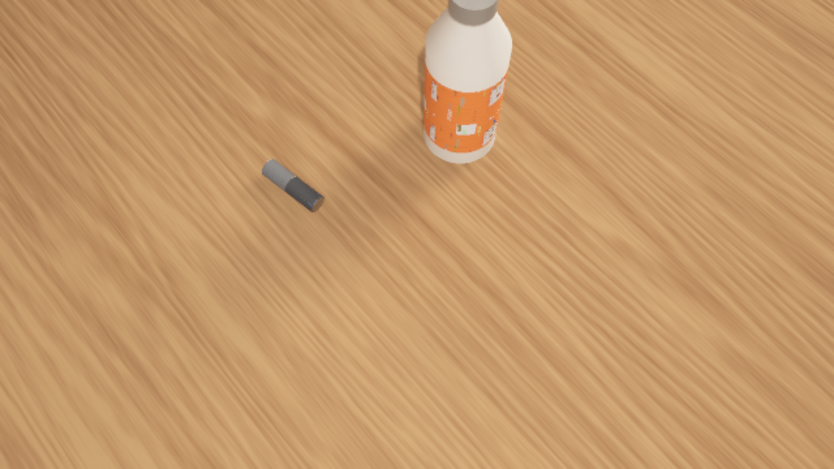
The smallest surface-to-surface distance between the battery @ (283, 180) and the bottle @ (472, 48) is 9.0 centimeters.
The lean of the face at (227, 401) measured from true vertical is 90 degrees.
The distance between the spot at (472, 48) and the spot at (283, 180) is 17.3 centimeters.
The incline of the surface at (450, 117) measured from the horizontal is 90 degrees.
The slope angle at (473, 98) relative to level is 90 degrees.
